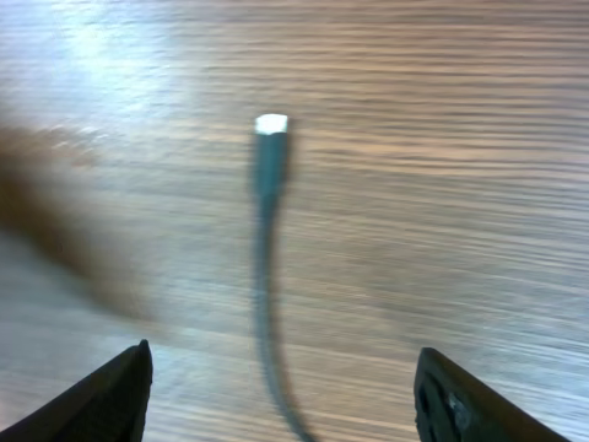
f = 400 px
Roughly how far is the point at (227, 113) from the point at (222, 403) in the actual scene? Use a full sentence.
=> The vector from the point at (227, 113) to the point at (222, 403) has a length of 142 millimeters.
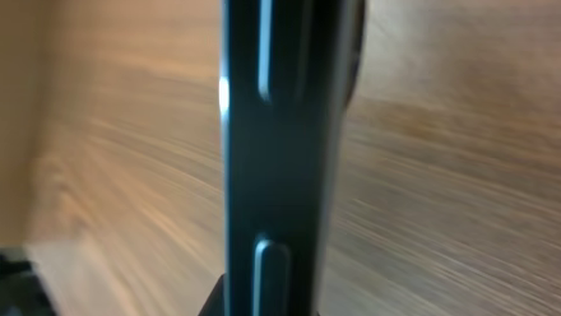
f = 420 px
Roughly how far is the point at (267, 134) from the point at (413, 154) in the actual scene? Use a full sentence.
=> The vector from the point at (267, 134) to the point at (413, 154) has a length of 175 millimeters.
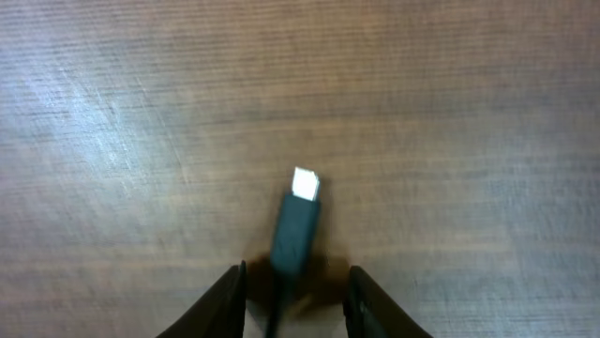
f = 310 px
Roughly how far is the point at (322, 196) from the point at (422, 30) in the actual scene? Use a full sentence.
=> The vector from the point at (322, 196) to the point at (422, 30) has a length of 60 millimeters.
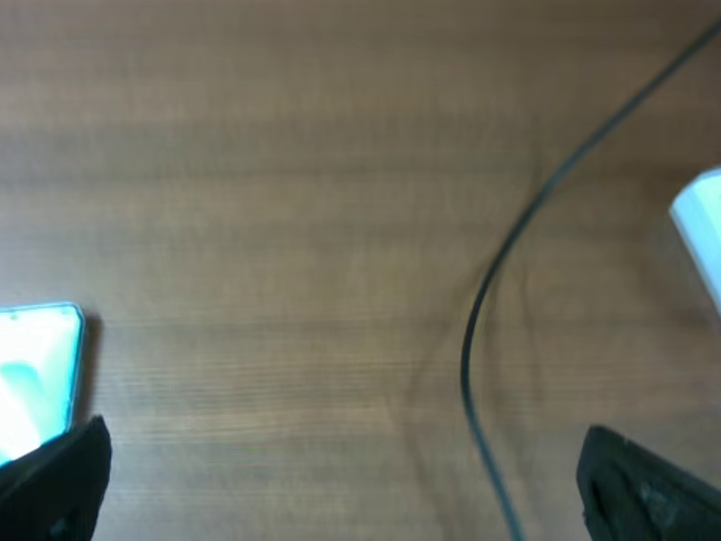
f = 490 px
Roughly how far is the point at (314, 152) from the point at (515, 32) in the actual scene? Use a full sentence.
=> The vector from the point at (314, 152) to the point at (515, 32) has a length of 188 millimeters.
